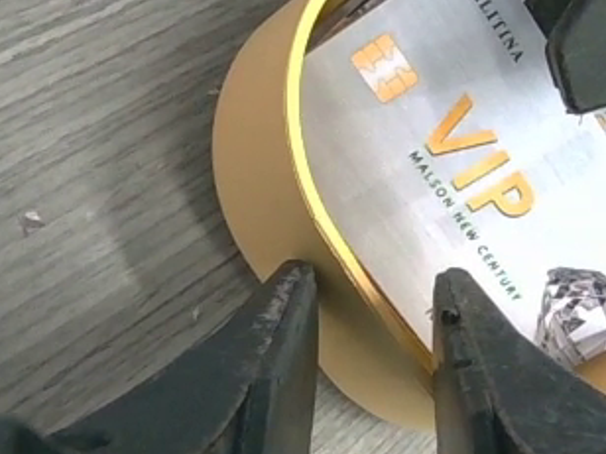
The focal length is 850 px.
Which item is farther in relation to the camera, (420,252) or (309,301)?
(420,252)

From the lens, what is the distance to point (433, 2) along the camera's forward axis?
0.497ft

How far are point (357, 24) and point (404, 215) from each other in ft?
0.117

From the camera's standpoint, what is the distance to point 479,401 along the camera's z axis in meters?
0.086

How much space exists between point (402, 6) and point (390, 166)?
29 mm

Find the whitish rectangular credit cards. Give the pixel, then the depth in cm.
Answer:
(496, 177), 15.5 cm

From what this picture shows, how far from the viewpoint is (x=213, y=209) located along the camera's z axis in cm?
17.4

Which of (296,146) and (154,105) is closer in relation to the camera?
(296,146)

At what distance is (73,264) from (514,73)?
8.8 cm

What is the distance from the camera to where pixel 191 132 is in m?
0.174

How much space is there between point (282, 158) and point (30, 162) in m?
0.051

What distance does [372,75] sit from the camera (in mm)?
153

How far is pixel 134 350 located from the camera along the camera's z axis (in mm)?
163

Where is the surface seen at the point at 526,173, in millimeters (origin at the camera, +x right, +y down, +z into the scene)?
(42, -10, 155)

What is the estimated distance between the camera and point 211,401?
8.7cm

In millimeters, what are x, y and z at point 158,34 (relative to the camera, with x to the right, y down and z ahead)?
(-29, -39, 173)

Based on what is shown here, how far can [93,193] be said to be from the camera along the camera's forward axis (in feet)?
0.536
